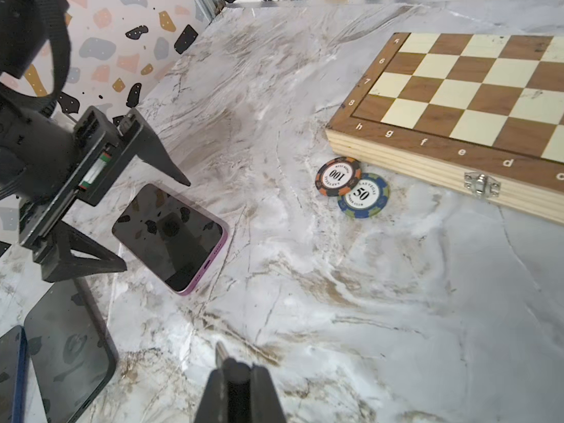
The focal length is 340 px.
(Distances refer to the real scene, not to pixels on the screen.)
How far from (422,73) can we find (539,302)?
0.568ft

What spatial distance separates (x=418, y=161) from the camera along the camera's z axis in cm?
26.1

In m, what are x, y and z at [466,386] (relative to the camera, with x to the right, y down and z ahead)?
(0.098, 0.087, 0.207)

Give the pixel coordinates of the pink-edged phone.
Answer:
(176, 238)

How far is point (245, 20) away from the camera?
53.6 centimetres

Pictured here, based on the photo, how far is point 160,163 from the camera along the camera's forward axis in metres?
0.262

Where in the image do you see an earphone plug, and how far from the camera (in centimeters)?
(231,365), 9.5 centimeters

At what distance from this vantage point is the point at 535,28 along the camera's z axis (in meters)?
0.307

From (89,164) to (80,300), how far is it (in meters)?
0.175

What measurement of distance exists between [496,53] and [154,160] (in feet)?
0.883

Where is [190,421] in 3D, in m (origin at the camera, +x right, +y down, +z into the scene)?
(-0.067, 0.138, 0.248)

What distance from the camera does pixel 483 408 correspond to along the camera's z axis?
0.200 metres

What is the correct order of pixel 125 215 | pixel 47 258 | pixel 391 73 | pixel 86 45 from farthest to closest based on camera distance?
1. pixel 86 45
2. pixel 125 215
3. pixel 391 73
4. pixel 47 258

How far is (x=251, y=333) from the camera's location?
10.43 inches

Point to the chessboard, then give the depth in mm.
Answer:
(552,97), 241 mm

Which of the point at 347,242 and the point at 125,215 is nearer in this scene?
the point at 347,242

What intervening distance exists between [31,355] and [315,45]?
45.0 cm

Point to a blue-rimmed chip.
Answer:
(362,194)

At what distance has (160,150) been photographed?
0.254 meters

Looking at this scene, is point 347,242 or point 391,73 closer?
point 347,242

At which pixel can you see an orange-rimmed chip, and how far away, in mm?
[337,175], 303 mm

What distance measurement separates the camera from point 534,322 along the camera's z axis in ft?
0.692
